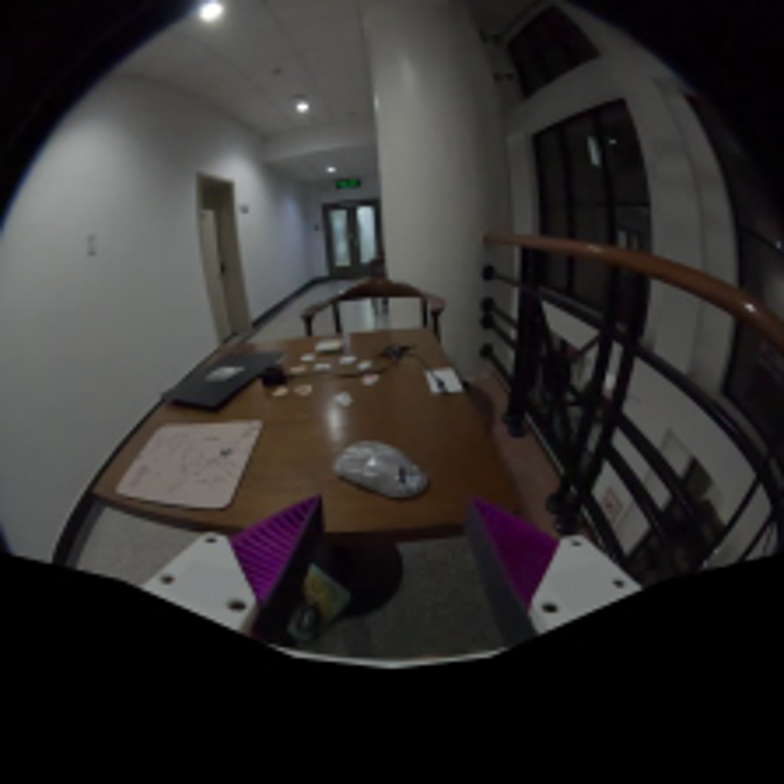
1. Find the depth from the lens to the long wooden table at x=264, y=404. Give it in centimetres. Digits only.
59
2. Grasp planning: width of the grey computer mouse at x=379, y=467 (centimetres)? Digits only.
6
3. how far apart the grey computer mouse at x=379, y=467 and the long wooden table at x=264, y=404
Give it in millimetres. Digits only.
333
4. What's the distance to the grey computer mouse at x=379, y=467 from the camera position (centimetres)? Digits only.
37
